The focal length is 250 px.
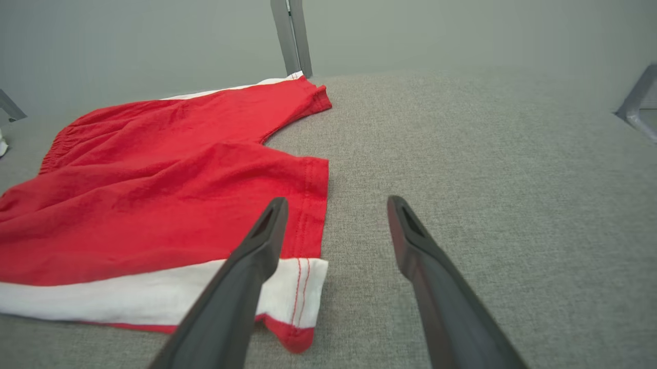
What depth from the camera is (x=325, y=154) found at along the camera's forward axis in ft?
0.769

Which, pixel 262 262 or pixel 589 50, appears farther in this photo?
pixel 589 50

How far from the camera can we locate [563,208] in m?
0.168

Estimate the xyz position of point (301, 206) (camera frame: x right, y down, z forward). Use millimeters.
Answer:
(-20, 17, 185)

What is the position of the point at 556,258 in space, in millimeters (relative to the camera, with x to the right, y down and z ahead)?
(134, 44, 147)

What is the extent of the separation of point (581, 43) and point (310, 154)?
797 millimetres

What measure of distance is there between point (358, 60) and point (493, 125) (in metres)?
0.499

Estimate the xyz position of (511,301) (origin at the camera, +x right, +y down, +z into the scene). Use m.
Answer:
(0.098, 0.064, 0.134)

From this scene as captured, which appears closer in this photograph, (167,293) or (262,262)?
(262,262)

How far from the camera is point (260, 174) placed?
0.194 m

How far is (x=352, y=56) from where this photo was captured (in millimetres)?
653

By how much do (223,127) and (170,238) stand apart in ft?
0.449

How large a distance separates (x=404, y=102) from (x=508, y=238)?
0.185 m

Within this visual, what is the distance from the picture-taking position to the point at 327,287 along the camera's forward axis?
15.1 cm

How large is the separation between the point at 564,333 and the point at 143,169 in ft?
1.002

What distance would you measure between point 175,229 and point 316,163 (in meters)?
0.114

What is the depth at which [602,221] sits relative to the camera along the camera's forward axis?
0.158 m

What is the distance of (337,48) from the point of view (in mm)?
643

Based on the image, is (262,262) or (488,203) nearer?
(262,262)

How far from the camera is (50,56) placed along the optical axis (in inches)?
26.28

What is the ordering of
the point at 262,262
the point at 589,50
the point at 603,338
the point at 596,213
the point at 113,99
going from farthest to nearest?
the point at 113,99, the point at 589,50, the point at 596,213, the point at 603,338, the point at 262,262

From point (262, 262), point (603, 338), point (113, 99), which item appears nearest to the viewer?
point (262, 262)

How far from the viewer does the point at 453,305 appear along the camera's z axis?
6.3 centimetres
